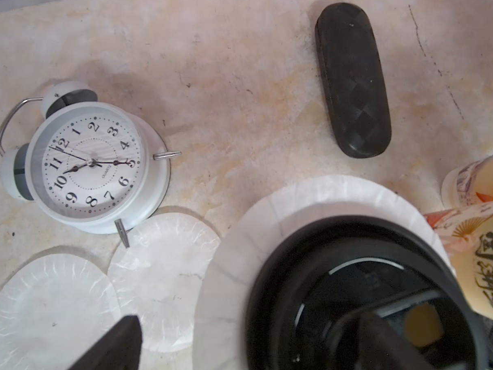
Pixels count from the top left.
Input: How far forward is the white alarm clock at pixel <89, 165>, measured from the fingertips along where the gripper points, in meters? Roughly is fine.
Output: 0.16
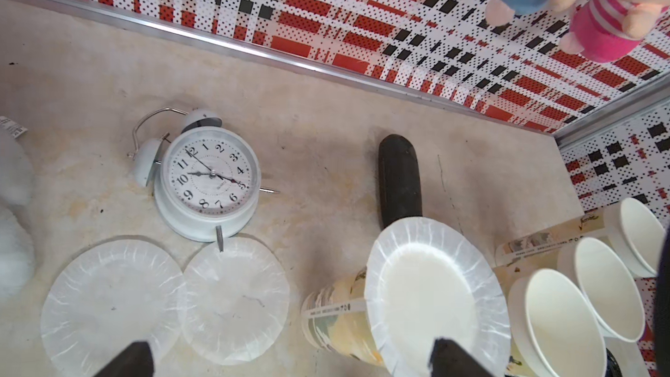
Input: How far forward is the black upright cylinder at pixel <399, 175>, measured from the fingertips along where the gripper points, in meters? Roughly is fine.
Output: 0.34
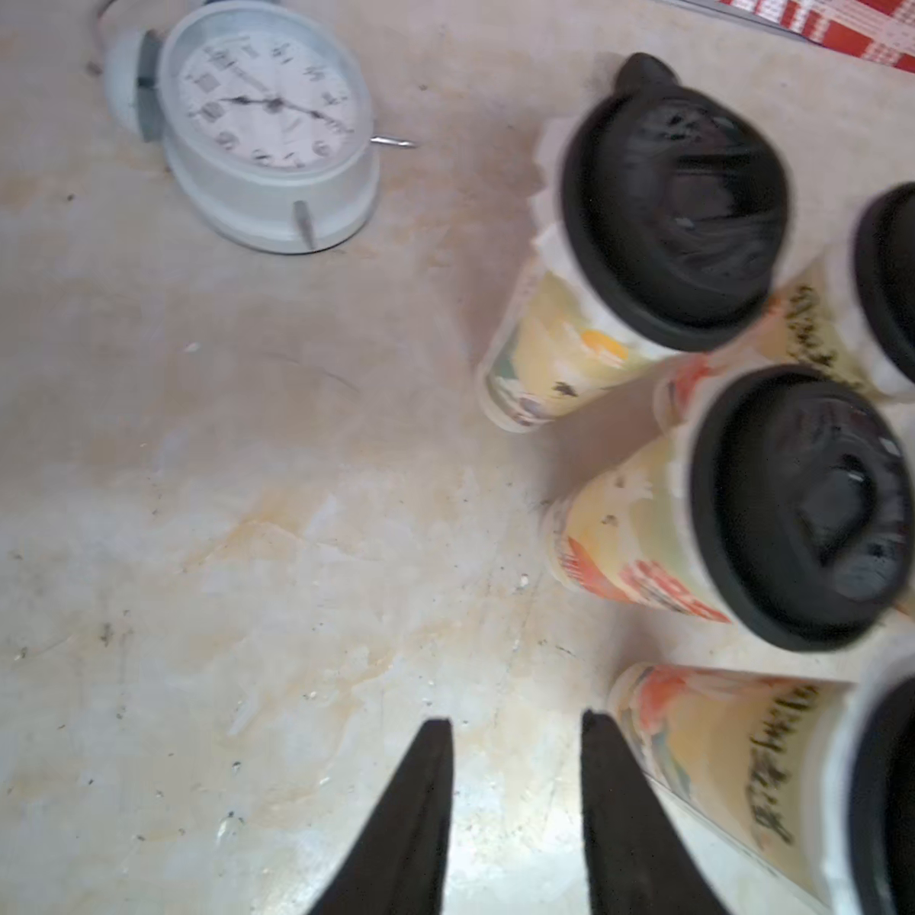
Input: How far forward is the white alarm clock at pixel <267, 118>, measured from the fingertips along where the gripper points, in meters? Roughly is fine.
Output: 0.26
